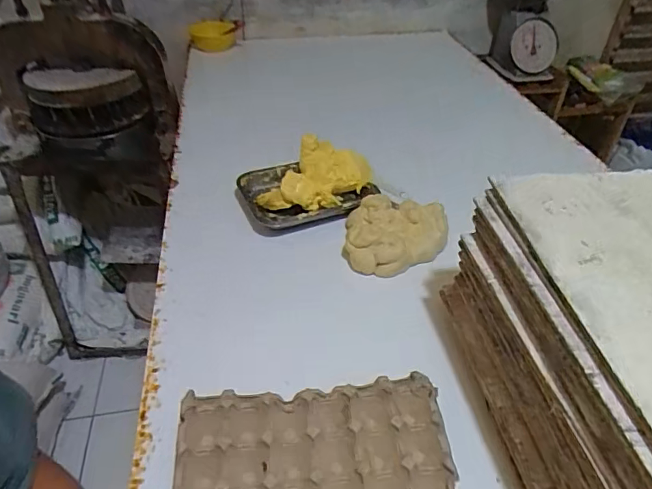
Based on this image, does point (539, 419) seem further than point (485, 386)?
No

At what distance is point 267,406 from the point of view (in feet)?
1.918

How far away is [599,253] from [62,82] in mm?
1433

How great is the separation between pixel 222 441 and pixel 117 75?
3.814 ft

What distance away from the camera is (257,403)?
0.583 metres

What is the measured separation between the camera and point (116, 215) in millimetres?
1938

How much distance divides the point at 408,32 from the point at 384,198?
1.443 meters

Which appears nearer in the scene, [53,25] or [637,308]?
[637,308]

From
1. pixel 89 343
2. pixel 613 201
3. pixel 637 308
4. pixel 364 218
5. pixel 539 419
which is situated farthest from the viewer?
pixel 89 343

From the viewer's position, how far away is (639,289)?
1.479 feet

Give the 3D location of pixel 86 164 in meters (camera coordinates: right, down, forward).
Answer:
(-0.686, -0.230, 1.334)

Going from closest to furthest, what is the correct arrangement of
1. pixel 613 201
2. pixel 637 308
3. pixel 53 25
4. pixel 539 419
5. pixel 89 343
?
1. pixel 637 308
2. pixel 539 419
3. pixel 613 201
4. pixel 53 25
5. pixel 89 343

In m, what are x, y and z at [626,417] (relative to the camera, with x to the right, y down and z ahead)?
(0.235, 0.136, 0.364)

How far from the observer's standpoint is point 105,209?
192.7 cm

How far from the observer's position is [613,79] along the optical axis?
194.8 cm

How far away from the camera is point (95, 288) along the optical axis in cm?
176.2

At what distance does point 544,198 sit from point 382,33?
1.669 metres

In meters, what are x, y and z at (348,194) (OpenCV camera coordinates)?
(0.047, -0.107, 0.986)

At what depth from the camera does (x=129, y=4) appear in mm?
1729

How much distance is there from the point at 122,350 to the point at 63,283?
0.314 meters

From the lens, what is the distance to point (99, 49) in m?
1.285

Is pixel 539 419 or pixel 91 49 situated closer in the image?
pixel 539 419

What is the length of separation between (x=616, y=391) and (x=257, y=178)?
0.779m
